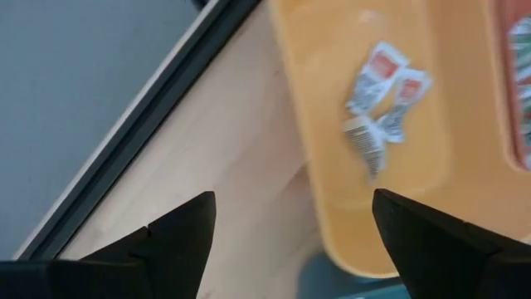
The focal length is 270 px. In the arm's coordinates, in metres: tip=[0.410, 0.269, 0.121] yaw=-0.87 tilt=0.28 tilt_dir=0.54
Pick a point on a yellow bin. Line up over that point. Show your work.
Yellow bin: at (454, 169)
Spot straight below the gripper: (274, 165)
Error right in the picture ≈ 0.150 m
Error up in the picture ≈ -0.004 m
Picture right, in the arm's axes = (cos(yaw), sin(yaw)) = (cos(-0.87), sin(-0.87)) = (0.645, -0.764)
Picture up, in the arm's axes = (-sin(yaw), cos(yaw)) = (0.764, 0.645)
Move = error right × picture right + error up × picture up = 0.150 × (0.645, -0.764) + (-0.004) × (0.764, 0.645) = (0.094, -0.117) m
Target = tip + move = (0.410, 0.269) + (0.094, -0.117) = (0.504, 0.152) m
Length of the move = √(0.094² + (-0.117)²) = 0.150 m
Lined up to begin with (within 0.02 m)? 0.150 ≥ 0.02, so no
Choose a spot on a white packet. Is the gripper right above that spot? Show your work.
White packet: at (387, 62)
Spot straight below the gripper: (274, 165)
Error right in the picture ≈ 0.092 m
Error up in the picture ≈ 0.084 m
Picture right, in the arm's axes = (cos(yaw), sin(yaw)) = (cos(-0.87), sin(-0.87)) = (0.645, -0.764)
Picture up, in the arm's axes = (-sin(yaw), cos(yaw)) = (0.764, 0.645)
Move = error right × picture right + error up × picture up = 0.092 × (0.645, -0.764) + 0.084 × (0.764, 0.645) = (0.124, -0.016) m
Target = tip + move = (0.410, 0.269) + (0.124, -0.016) = (0.534, 0.253) m
Length of the move = √(0.124² + (-0.016)²) = 0.125 m
Lined up (within 0.02 m)? 0.125 ≥ 0.02, so no
